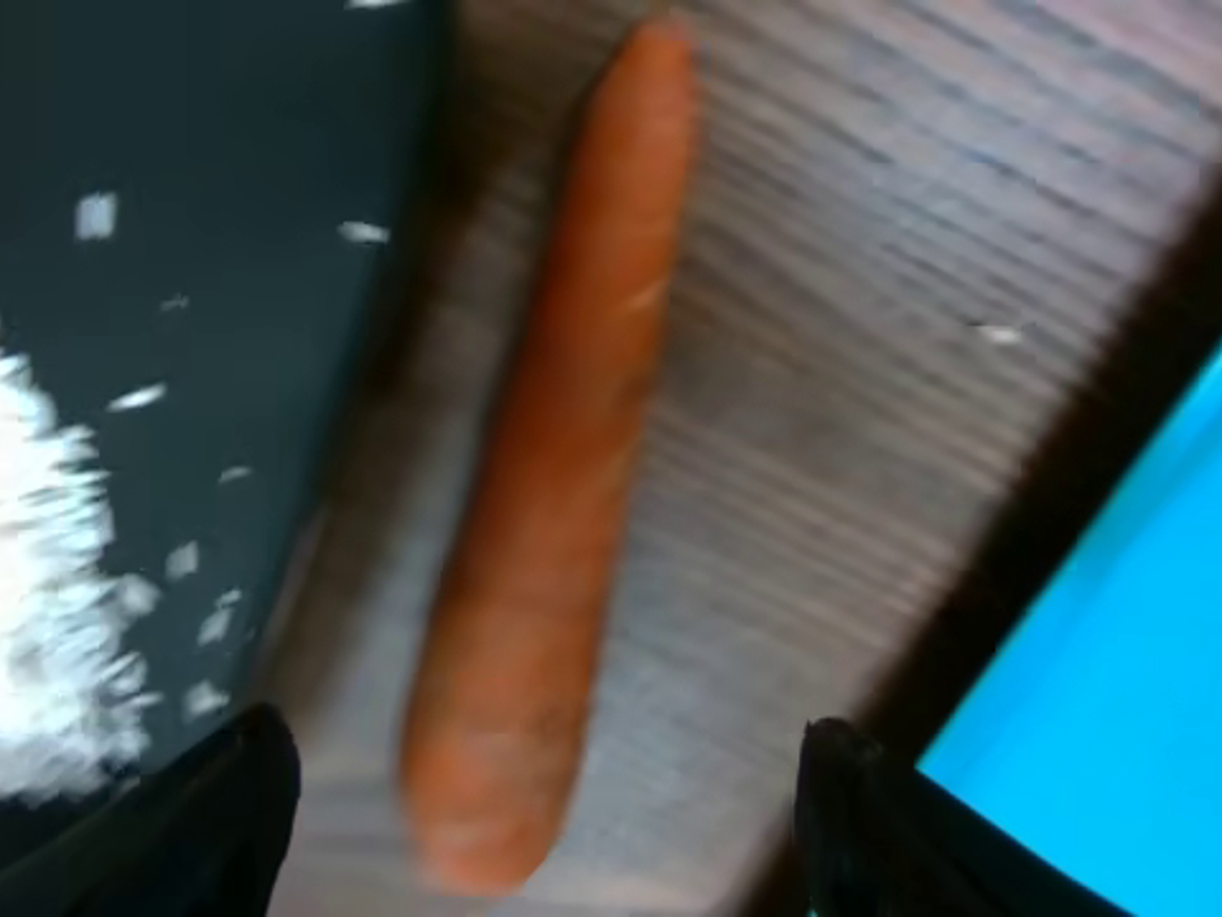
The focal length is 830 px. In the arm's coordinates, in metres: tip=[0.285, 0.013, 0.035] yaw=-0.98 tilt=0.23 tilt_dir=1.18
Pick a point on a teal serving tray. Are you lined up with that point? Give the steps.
Teal serving tray: at (1185, 587)
Where the gripper would land: (571, 626)
Offset right in the image: about 0.090 m
Offset up in the image: about 0.009 m
Image right, in the arm's axes = (cos(yaw), sin(yaw)) = (cos(-0.98), sin(-0.98)) = (0.557, -0.830)
Image up, in the arm's axes = (-sin(yaw), cos(yaw)) = (0.830, 0.557)
Move = offset right * image right + offset up * image up = 0.090 * (0.557, -0.830) + 0.009 * (0.830, 0.557) = (0.058, -0.070) m
New position = tip + move = (0.285, 0.013) + (0.058, -0.070) = (0.343, -0.057) m
Distance to move = sqrt(0.058^2 + (-0.070)^2) = 0.091 m
Lined up (within 0.02 m)? 0.091 >= 0.02, so no
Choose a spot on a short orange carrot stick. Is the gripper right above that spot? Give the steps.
Short orange carrot stick: at (548, 485)
Where the gripper would land: (571, 626)
Offset right in the image: about -0.004 m
Offset up in the image: about 0.022 m
Image right, in the arm's axes = (cos(yaw), sin(yaw)) = (cos(-0.98), sin(-0.98)) = (0.557, -0.830)
Image up, in the arm's axes = (-sin(yaw), cos(yaw)) = (0.830, 0.557)
Move = offset right * image right + offset up * image up = -0.004 * (0.557, -0.830) + 0.022 * (0.830, 0.557) = (0.016, 0.016) m
New position = tip + move = (0.285, 0.013) + (0.016, 0.016) = (0.301, 0.029) m
Distance to move = sqrt(0.016^2 + 0.016^2) = 0.023 m
Lined up (within 0.02 m)? 0.023 >= 0.02, so no
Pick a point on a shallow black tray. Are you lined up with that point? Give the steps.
Shallow black tray: at (243, 207)
Where the gripper would land: (571, 626)
Offset right in the image: about -0.051 m
Offset up in the image: about 0.062 m
Image right, in the arm's axes = (cos(yaw), sin(yaw)) = (cos(-0.98), sin(-0.98)) = (0.557, -0.830)
Image up, in the arm's axes = (-sin(yaw), cos(yaw)) = (0.830, 0.557)
Move = offset right * image right + offset up * image up = -0.051 * (0.557, -0.830) + 0.062 * (0.830, 0.557) = (0.023, 0.077) m
New position = tip + move = (0.285, 0.013) + (0.023, 0.077) = (0.308, 0.090) m
Distance to move = sqrt(0.023^2 + 0.077^2) = 0.080 m
Lined up (within 0.02 m)? 0.080 >= 0.02, so no
